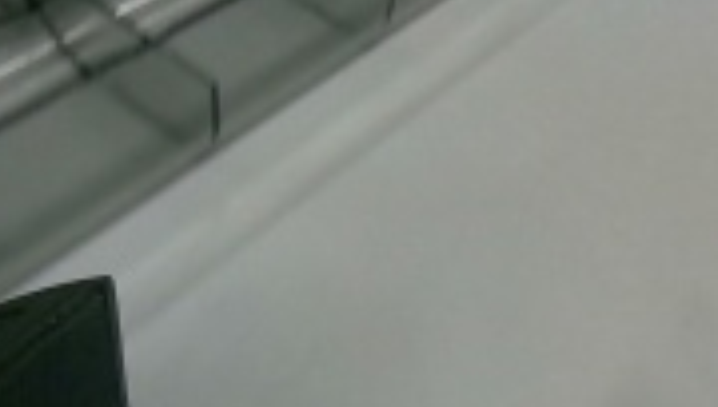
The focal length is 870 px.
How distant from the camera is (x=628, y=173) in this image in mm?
217

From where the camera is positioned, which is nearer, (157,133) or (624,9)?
(157,133)

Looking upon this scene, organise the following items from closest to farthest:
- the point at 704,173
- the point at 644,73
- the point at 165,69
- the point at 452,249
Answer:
the point at 165,69 < the point at 452,249 < the point at 704,173 < the point at 644,73

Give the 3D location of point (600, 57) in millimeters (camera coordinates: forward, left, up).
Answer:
(246, -70, 42)

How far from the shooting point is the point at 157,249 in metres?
0.191

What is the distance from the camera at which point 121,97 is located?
17.0cm

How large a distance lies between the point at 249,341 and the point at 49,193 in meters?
0.047

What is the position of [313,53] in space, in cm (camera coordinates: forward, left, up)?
(21.6, 1.0, 3.6)

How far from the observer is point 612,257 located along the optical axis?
0.199 meters

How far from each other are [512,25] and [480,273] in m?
0.090

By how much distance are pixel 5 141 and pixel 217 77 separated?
5.1cm

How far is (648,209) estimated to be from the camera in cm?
20.9

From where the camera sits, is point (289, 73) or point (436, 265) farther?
point (289, 73)

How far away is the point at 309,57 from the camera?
0.216 metres

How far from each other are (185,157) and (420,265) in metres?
0.058

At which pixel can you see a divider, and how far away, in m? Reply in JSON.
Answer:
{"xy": [137, 61], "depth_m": 0.166}

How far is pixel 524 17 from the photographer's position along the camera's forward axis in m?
0.254

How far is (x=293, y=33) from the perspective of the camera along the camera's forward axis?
0.664 feet
